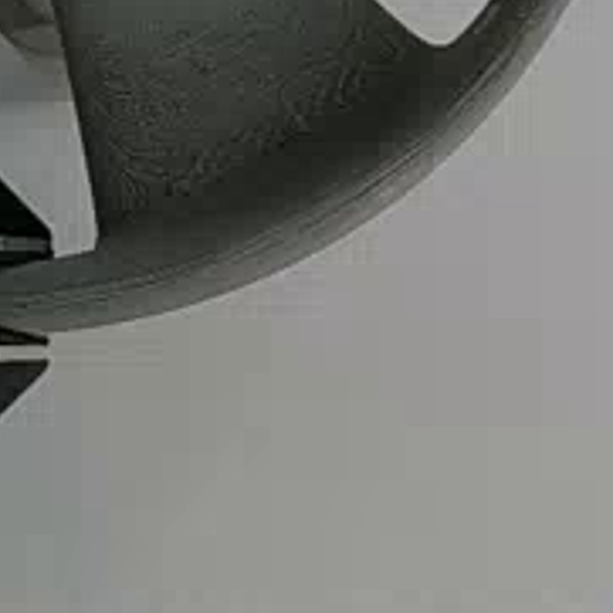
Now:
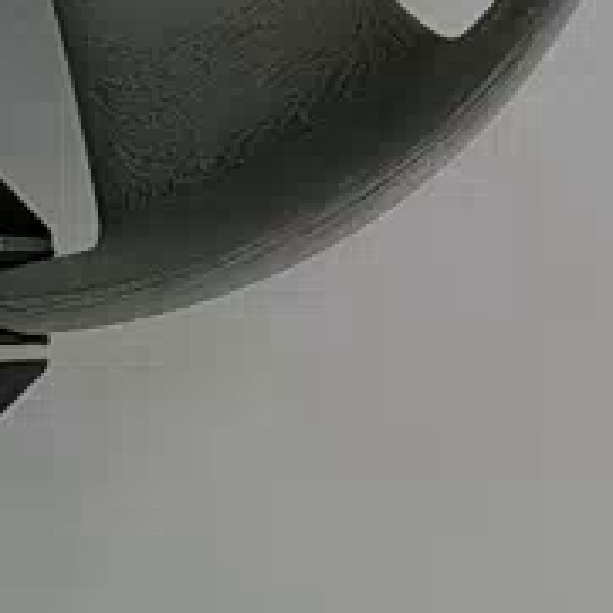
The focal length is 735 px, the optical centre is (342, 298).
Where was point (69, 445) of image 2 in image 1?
[80, 446]
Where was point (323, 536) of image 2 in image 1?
[259, 517]
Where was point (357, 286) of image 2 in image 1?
[282, 335]
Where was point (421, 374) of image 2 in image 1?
[329, 397]
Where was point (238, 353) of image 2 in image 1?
[199, 382]
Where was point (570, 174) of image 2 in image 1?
[430, 257]
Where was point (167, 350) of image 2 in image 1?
[150, 379]
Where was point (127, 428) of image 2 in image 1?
[121, 434]
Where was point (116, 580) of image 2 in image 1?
[110, 547]
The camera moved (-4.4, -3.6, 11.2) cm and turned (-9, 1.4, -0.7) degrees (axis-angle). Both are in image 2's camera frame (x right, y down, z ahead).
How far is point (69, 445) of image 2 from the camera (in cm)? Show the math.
Same point in image 1: (80, 446)
Lens distortion: small
Without the rotation = (80, 446) rotated by (9, -1.4, 0.7) degrees = (64, 326)
Disparity in y = 326 - 445 = -119 px
Pixels from centre = 326 - 298 = 28 px
Depth = (focal length * move down - pixels from centre * move ahead) / disparity = (735 * (-3.6) - 28 * 11.2) / (-119) = (-2646 - 313.6) / (-119) = -2959.6 / (-119) = 24.9 cm
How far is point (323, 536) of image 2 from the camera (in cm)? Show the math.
Same point in image 1: (259, 517)
Lens distortion: small
Without the rotation = (259, 517) rotated by (9, -1.4, 0.7) degrees = (242, 395)
Disparity in y = 395 - 536 = -141 px
Pixels from centre = 395 - 298 = 97 px
Depth = (focal length * move down - pixels from centre * move ahead) / disparity = (735 * (-3.6) - 97 * 11.2) / (-141) = (-2646 - 1086.4) / (-141) = -3732.4 / (-141) = 26.5 cm
